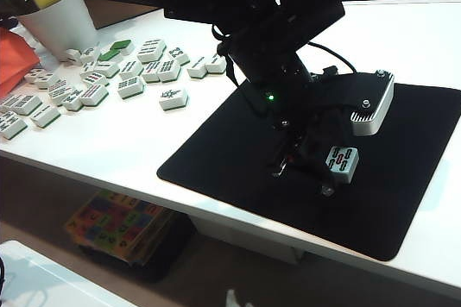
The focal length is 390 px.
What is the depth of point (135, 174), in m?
0.593
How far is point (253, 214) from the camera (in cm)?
47.9
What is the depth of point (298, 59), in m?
0.399
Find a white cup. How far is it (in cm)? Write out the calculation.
Position in the image: (61, 20)
Edges: (40, 41), (89, 16)
Size in pixels = √((89 - 40)² + (41 - 16)²) = 55 px
Real size ≈ 12.8 cm
Distance = focal length × real size / size in pixels = 390 × 12.8 / 55 = 90.8 cm
